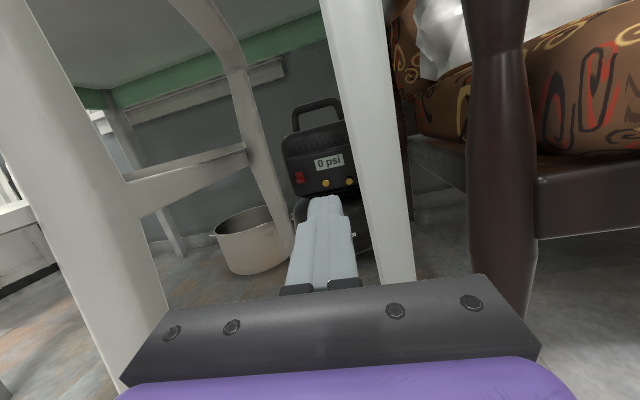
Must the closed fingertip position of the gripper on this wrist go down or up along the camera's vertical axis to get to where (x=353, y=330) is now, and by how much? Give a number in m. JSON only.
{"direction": "down", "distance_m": 0.021}

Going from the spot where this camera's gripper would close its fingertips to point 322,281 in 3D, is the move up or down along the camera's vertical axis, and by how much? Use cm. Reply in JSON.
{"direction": "down", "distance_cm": 2.0}

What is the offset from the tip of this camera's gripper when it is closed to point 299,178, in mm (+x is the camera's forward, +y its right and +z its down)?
(406, -56, -63)

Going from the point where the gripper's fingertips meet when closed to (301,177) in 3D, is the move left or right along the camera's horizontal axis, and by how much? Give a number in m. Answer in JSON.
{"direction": "left", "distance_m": 0.051}

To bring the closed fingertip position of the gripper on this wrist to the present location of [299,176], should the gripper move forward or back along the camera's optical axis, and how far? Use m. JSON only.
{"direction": "forward", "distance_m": 0.412}

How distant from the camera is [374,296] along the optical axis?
0.199 feet

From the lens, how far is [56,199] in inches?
6.26

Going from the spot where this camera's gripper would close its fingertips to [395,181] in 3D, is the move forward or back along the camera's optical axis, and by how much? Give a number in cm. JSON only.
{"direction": "forward", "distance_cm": 5.4}

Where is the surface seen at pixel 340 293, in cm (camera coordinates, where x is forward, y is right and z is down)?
(6.4, 0.6, 2.6)

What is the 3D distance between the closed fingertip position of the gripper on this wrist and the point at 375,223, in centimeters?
8.7

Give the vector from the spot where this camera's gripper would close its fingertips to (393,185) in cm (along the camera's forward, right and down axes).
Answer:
(5.5, 6.3, -2.3)

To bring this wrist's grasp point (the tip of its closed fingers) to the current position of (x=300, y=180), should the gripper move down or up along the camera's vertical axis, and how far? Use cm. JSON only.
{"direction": "up", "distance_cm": 5.8}

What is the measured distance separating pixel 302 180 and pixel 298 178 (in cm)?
1.1

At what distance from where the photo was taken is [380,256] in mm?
235

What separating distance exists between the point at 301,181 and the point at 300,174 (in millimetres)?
19

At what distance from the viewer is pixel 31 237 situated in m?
1.214

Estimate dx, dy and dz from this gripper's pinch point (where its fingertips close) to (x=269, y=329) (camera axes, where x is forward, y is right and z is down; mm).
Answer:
(-95, -18, 24)

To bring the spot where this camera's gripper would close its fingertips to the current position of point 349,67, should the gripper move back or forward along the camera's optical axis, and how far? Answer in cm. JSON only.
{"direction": "forward", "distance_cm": 2.8}

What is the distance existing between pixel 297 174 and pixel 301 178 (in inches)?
0.63

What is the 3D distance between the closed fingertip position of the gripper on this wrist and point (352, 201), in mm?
442
